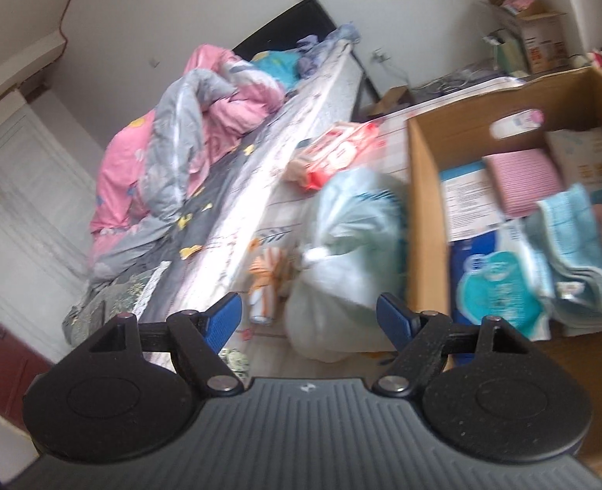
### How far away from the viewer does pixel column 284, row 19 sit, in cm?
Pixel column 284, row 19 appears at a camera distance of 150.6 centimeters.

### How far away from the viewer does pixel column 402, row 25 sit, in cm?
Pixel column 402, row 25 appears at a camera distance of 138.6 centimeters.

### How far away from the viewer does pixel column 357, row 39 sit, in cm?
Pixel column 357, row 39 appears at a camera distance of 148.0 centimeters.

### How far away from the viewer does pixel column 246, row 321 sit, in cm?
Pixel column 246, row 321 appears at a camera distance of 46.3 centimeters.

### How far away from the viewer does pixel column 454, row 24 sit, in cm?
Pixel column 454, row 24 appears at a camera distance of 124.5 centimeters.

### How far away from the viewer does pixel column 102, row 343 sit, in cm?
Pixel column 102, row 343 appears at a camera distance of 6.8 centimeters.

